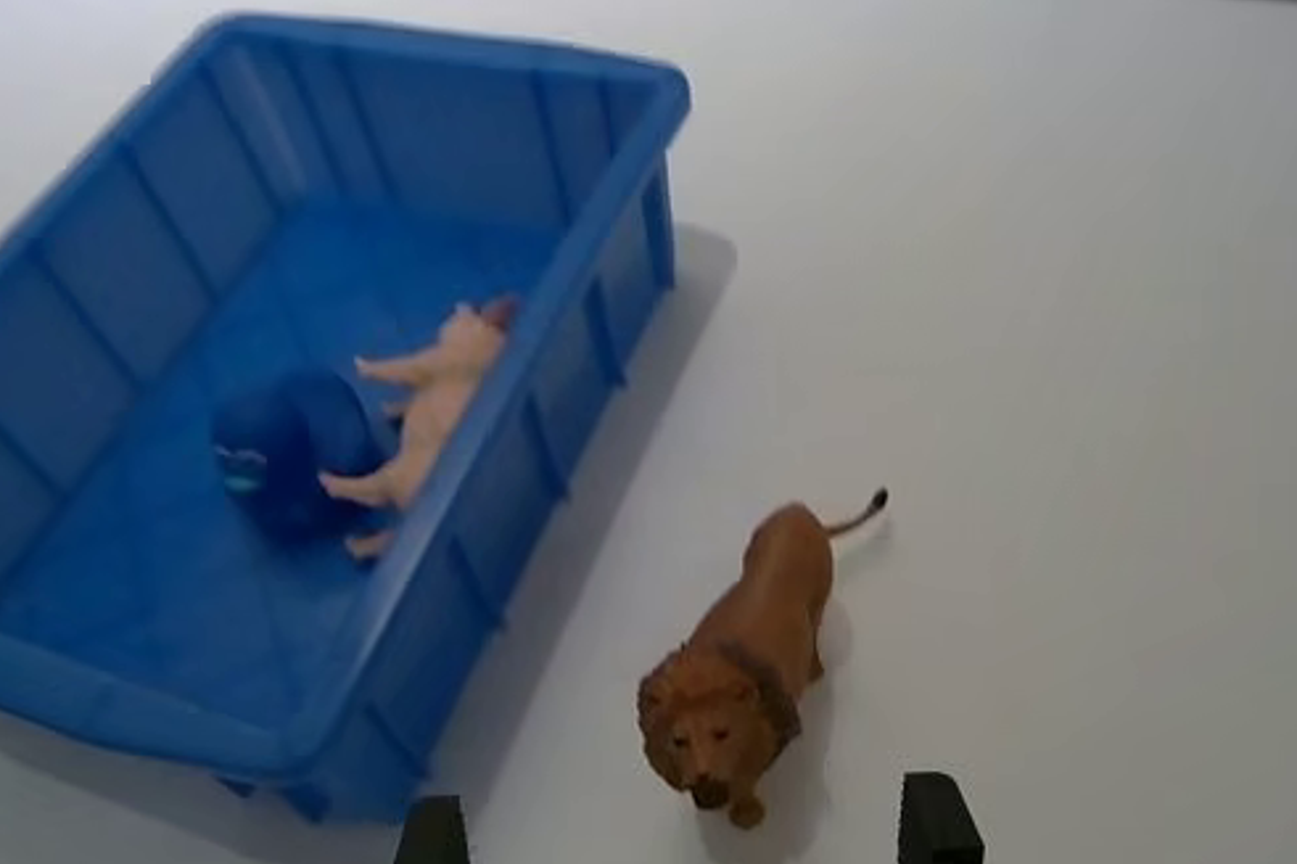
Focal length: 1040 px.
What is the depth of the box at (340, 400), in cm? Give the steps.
True size ~ 18.2 cm
Endpoints: (9, 235), (557, 509)
Size in the image = sqrt((557 - 9)**2 + (509 - 235)**2) = 613 px
Depth = focal length * true size / size in the image = 1040 * 18.2 / 613 = 30.9 cm
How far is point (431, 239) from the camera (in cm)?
38.7
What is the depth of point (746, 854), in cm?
26.0
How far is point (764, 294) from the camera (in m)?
0.361
